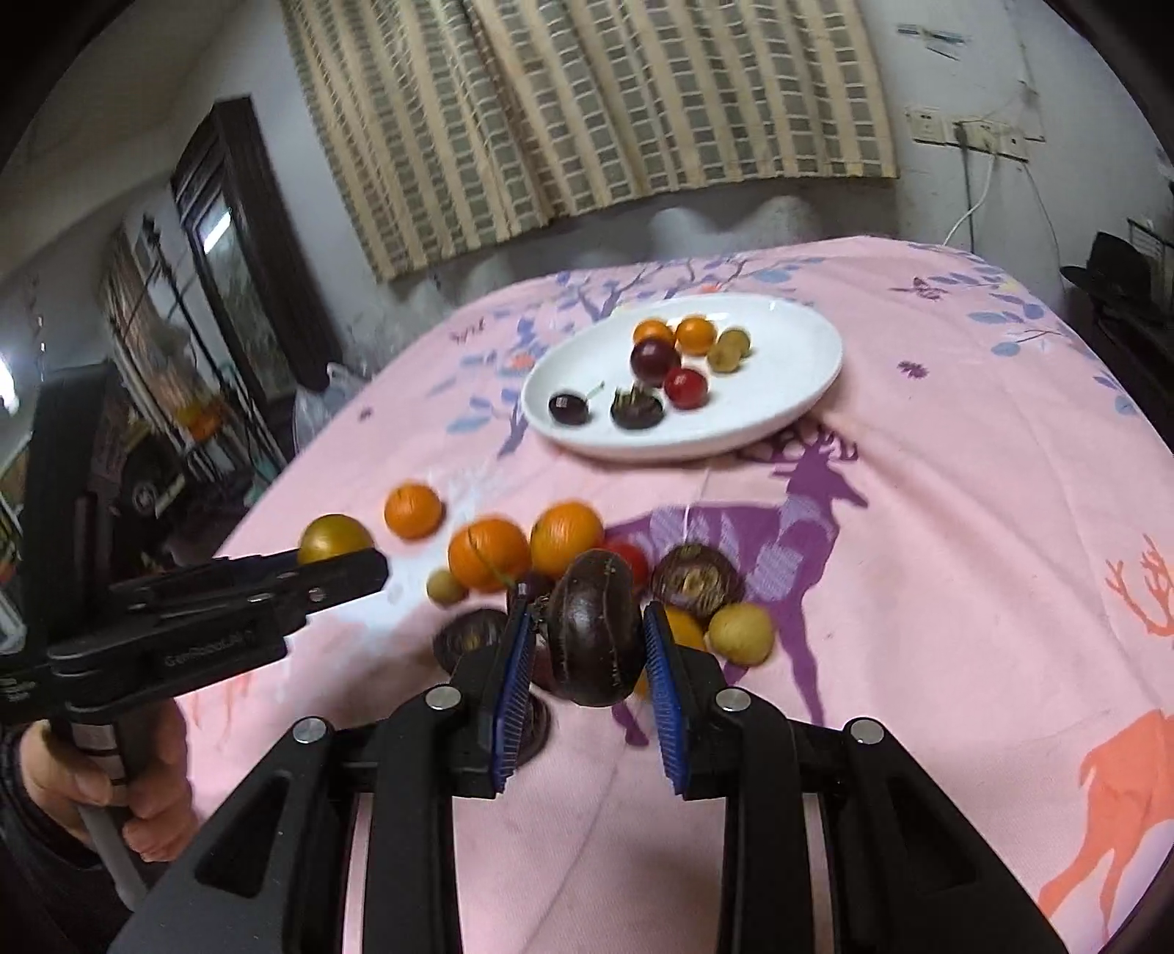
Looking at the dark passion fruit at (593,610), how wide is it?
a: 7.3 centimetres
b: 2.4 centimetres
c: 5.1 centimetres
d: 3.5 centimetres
b
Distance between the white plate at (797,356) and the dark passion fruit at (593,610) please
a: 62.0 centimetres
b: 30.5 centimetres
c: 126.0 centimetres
b
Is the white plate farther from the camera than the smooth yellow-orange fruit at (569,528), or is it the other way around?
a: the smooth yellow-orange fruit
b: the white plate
b
